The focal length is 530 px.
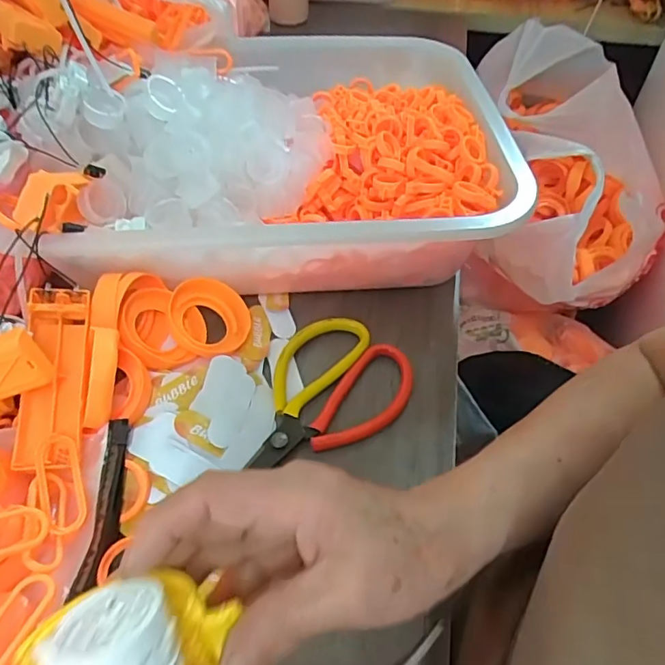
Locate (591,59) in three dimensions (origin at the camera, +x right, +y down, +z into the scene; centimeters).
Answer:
(33.4, -35.2, 67.9)

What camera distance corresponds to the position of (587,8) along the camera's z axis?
0.774 metres

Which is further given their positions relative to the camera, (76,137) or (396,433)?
(76,137)

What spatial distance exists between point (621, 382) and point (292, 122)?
31.9cm

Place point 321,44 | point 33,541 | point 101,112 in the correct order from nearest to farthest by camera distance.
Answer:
1. point 33,541
2. point 101,112
3. point 321,44

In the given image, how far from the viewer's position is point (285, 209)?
1.355 ft

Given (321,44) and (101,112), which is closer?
(101,112)

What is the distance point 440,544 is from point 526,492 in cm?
6.0

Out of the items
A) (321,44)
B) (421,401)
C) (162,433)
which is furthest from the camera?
(321,44)

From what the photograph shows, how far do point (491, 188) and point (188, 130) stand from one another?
224 millimetres

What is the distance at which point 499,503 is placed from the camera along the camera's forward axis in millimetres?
231

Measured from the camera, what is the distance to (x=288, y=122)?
43.8 centimetres

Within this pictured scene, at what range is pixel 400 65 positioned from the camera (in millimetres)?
510

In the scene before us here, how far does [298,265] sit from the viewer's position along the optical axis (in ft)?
1.235

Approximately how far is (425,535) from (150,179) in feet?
1.029

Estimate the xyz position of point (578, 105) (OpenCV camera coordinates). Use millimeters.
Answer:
(306, -282, 654)

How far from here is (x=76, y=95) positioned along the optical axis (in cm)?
36.5

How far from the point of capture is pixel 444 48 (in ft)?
1.640

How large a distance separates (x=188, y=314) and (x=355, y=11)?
26.58 inches

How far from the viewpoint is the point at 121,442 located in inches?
11.90

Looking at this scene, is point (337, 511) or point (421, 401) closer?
point (337, 511)

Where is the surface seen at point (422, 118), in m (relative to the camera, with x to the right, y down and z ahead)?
(0.073, -0.172, 0.422)

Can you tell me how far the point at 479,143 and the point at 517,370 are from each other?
301 millimetres
